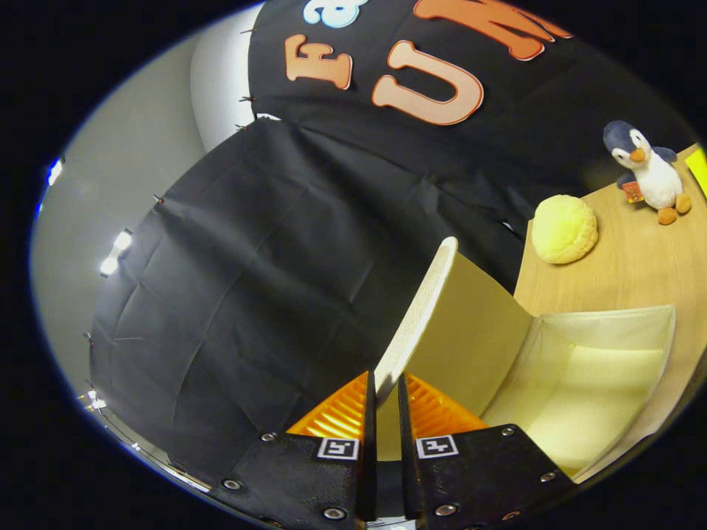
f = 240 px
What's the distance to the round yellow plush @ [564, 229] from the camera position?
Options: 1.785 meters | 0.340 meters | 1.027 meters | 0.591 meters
0.340 meters
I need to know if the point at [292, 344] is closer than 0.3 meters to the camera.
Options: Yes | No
No
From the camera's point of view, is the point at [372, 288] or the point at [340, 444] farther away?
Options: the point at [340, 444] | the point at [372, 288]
the point at [372, 288]
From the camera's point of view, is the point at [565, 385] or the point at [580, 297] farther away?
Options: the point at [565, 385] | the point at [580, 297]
the point at [580, 297]
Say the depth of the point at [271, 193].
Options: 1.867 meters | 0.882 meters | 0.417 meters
0.882 meters
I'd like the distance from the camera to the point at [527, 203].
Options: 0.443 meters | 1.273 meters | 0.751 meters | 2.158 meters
0.751 meters
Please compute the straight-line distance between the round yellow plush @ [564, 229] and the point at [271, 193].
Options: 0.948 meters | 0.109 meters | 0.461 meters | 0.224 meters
0.948 meters
